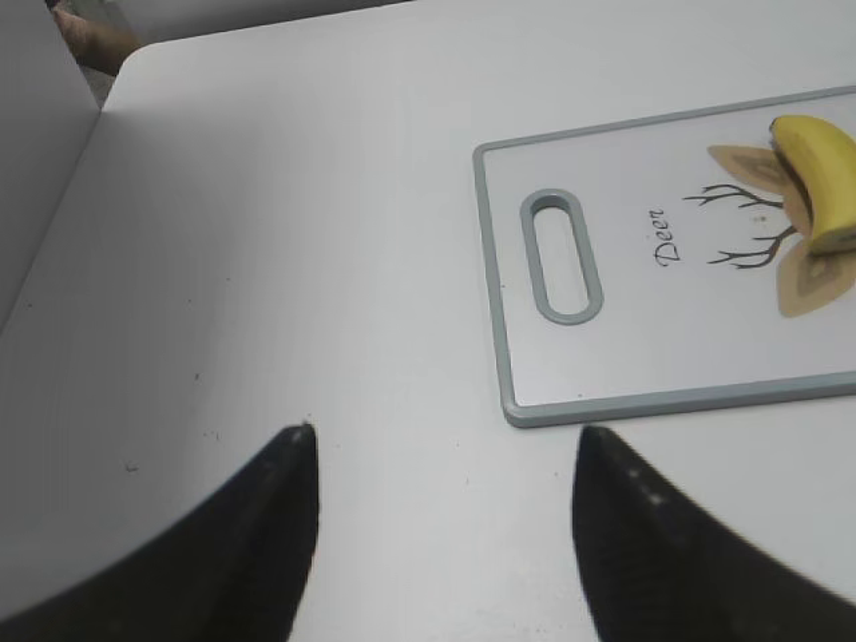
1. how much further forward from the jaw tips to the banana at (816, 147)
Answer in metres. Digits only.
0.297
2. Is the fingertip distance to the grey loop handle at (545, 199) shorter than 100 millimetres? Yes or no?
no
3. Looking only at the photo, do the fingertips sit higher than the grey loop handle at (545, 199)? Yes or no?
no
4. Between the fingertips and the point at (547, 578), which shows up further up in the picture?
the fingertips
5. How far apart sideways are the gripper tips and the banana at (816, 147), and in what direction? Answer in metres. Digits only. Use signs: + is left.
-0.222
